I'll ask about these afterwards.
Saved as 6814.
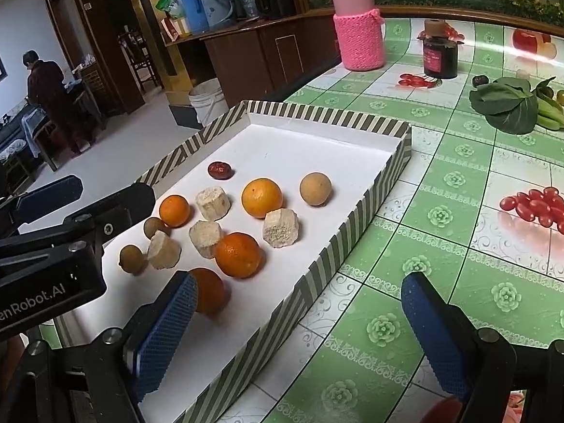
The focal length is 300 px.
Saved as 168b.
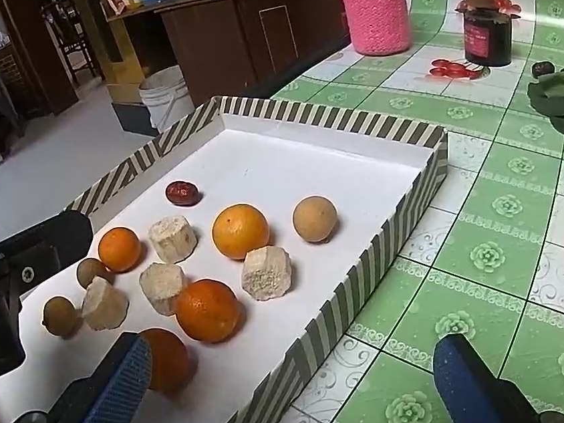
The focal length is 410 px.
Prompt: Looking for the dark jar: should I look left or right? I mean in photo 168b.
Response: Right

